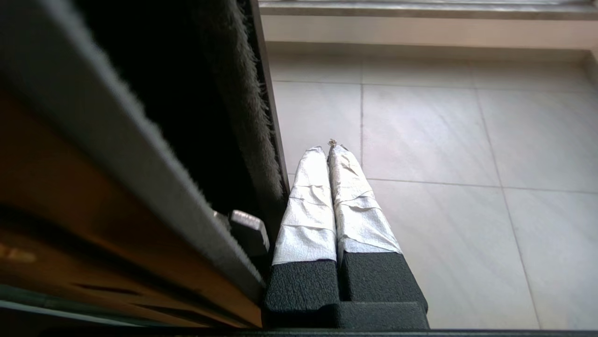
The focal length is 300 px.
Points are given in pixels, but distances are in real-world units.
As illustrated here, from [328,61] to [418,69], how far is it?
492 millimetres

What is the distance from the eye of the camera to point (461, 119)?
4.789 feet

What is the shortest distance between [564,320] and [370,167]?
85.5 cm

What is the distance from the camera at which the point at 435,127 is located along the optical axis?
144.4 cm

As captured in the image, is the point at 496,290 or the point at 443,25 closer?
the point at 496,290

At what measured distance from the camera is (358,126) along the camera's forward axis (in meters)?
1.461

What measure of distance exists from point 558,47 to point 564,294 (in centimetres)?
126.7

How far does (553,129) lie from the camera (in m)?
1.413

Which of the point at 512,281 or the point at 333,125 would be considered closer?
the point at 512,281

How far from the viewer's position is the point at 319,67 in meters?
1.652

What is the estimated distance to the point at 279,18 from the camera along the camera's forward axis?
1538mm

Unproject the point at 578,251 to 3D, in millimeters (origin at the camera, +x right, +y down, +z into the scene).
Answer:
(1061, 288, 1134)

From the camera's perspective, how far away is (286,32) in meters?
1.611

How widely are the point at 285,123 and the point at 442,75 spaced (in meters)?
0.888

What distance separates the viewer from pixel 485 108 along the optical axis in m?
1.489

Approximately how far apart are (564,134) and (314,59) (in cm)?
127.6

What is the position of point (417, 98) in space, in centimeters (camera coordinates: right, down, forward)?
(60.5, -39.0, 153.2)

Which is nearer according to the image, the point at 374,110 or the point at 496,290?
the point at 496,290

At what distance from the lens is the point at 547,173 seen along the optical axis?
1.303 metres

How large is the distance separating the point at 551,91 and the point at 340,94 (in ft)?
3.548

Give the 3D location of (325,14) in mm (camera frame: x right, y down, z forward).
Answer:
(135, -800, 1503)
